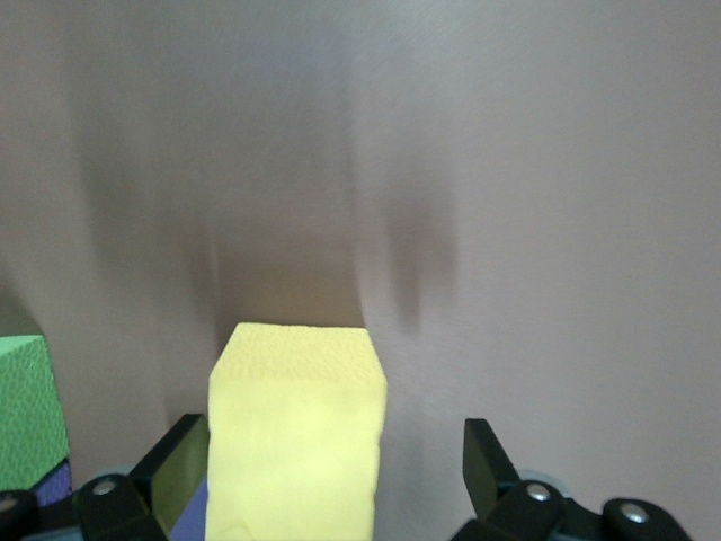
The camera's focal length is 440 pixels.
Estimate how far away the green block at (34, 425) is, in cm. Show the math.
Real size ≈ 6.5 cm
Endpoints: (34, 335), (34, 485)
Size in pixels = 485 - 335 = 150 px
Distance = focal length * real size / size in pixels = 440 * 6.5 / 150 = 19.1 cm
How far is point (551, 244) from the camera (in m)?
0.20
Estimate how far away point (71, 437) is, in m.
0.21
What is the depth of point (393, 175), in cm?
19.4
